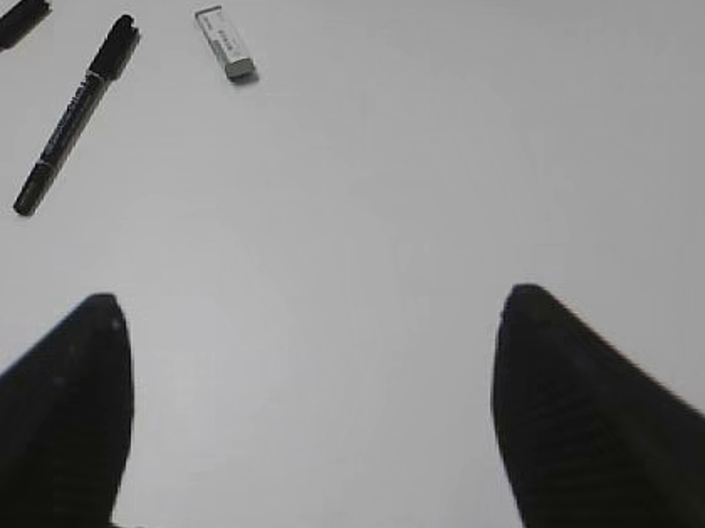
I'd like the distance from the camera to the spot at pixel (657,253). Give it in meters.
0.39
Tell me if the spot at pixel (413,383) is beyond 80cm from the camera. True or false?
False.
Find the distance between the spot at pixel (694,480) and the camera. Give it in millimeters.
77
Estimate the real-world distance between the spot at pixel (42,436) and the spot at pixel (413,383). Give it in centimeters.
28
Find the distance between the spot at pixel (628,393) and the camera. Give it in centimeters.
9
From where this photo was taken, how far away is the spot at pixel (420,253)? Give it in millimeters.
391
